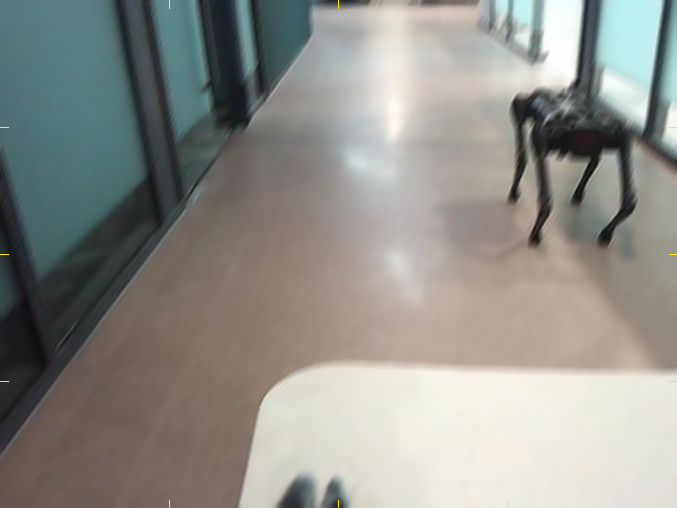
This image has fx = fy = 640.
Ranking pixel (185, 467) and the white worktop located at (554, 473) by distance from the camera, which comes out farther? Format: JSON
{"answer": "pixel (185, 467)"}
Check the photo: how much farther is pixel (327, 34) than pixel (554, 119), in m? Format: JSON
{"answer_m": 4.10}
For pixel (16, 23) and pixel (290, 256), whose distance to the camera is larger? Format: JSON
{"answer": "pixel (290, 256)"}
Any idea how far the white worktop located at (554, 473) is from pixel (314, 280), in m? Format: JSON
{"answer_m": 1.71}
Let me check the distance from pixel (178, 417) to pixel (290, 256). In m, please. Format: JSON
{"answer_m": 0.82}
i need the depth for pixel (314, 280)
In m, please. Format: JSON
{"answer_m": 2.02}
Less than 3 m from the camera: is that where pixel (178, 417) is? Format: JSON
{"answer": true}
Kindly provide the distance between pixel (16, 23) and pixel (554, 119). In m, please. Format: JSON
{"answer_m": 1.49}
